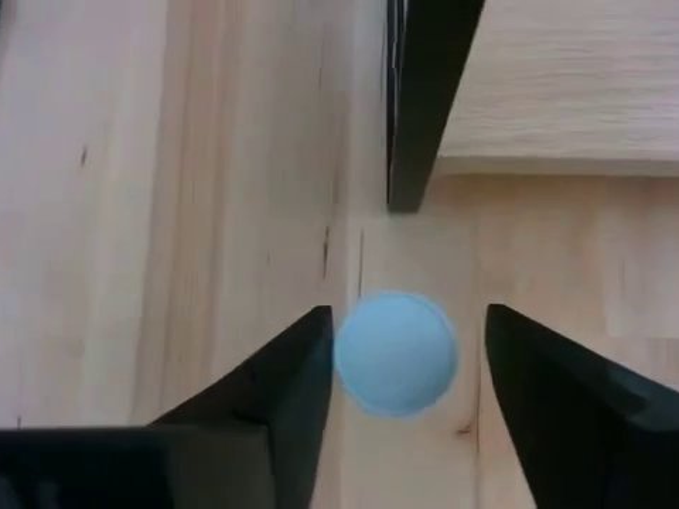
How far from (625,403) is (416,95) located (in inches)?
2.44

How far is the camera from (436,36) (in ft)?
0.23

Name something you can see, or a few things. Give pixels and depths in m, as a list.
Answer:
- pale blue-capped bottle [396, 354]: 0.094 m

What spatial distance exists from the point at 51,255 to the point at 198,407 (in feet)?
0.45

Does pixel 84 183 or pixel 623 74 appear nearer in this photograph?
pixel 623 74

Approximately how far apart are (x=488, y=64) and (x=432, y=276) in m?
0.07

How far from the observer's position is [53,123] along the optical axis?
0.18 metres

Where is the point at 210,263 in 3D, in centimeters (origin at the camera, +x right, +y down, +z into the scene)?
(-4.5, 0.3, 16.7)

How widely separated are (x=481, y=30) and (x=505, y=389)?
0.326 feet

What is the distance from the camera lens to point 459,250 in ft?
0.53

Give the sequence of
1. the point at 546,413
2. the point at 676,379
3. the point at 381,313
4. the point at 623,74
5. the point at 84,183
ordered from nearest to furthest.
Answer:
the point at 546,413, the point at 381,313, the point at 623,74, the point at 676,379, the point at 84,183

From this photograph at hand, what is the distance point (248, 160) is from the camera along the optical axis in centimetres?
17.4

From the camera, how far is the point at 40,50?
188mm

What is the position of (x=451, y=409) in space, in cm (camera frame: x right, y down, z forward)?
(3.8, 5.2, 15.2)

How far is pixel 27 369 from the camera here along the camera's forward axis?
16.4cm

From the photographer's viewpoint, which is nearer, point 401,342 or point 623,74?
point 401,342

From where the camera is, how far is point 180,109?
0.588 feet

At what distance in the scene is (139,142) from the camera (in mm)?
178
